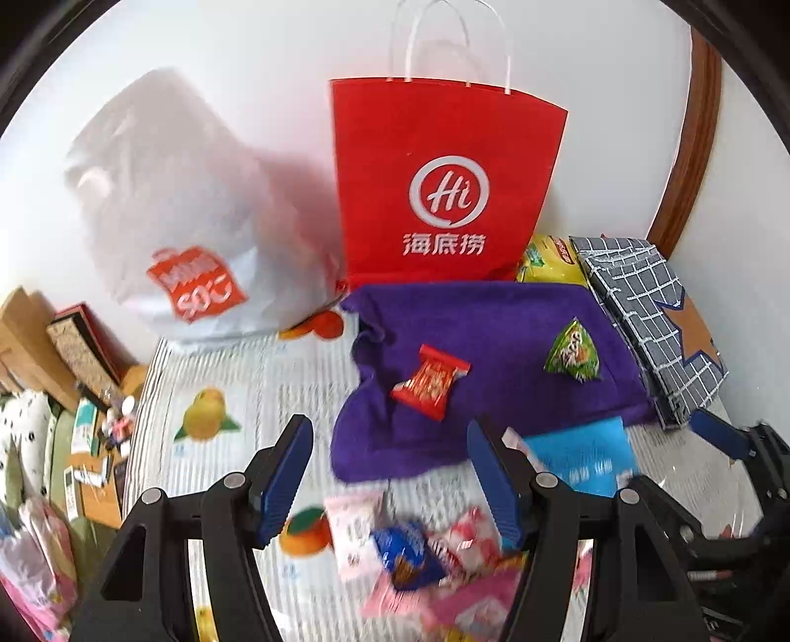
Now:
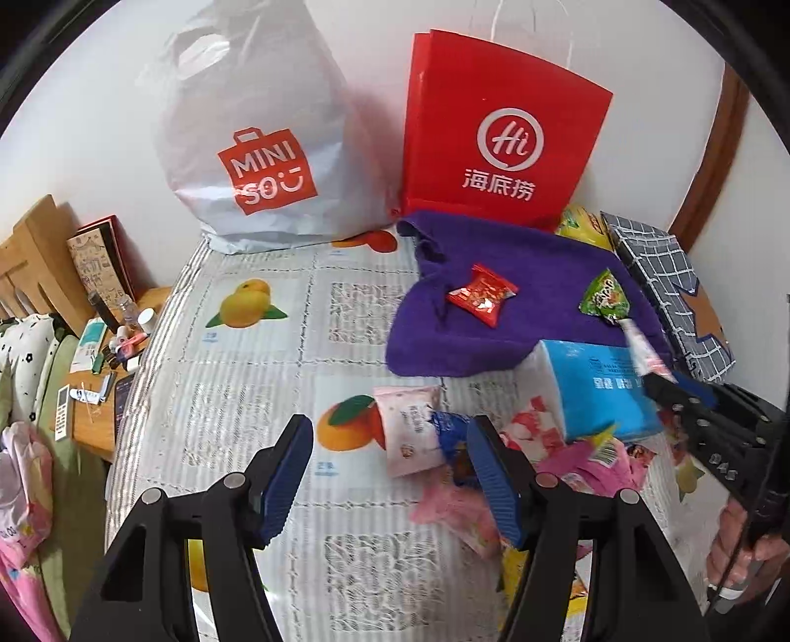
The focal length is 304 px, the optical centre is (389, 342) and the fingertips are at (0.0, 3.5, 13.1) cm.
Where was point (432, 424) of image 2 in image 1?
[372, 538]
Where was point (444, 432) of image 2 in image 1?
[382, 546]
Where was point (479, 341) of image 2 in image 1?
[426, 438]
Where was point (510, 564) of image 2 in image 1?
out of view
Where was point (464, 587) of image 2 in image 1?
out of view
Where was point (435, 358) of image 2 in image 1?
[381, 461]
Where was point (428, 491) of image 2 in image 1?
[375, 591]
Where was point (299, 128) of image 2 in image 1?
[210, 242]
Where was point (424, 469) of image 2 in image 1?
[369, 575]
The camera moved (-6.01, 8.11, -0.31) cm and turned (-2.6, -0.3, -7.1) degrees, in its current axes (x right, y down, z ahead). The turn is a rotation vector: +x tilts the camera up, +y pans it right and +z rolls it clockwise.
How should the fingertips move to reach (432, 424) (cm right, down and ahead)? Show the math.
Match in image 1: (372, 538)
Lens distortion: too large to triangulate
Estimated depth ≈ 20.6 cm
Right of the camera ≈ 3.0 cm
Down from the camera ≈ 5.7 cm
From the fingertips = (right, down, depth) - fingertips = (3.0, 5.7, 20.6) - (0.0, 3.5, 13.1) = (3.0, 2.2, 7.5) cm
Between the fingers? no
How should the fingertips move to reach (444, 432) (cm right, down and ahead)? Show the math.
Match in image 1: (382, 546)
Lens distortion: too large to triangulate
Estimated depth ≈ 19.9 cm
Right of the camera ≈ 3.7 cm
Down from the camera ≈ 6.1 cm
From the fingertips = (right, down, depth) - fingertips = (3.7, 6.1, 19.9) - (0.0, 3.5, 13.1) = (3.7, 2.6, 6.8) cm
Between the fingers? no
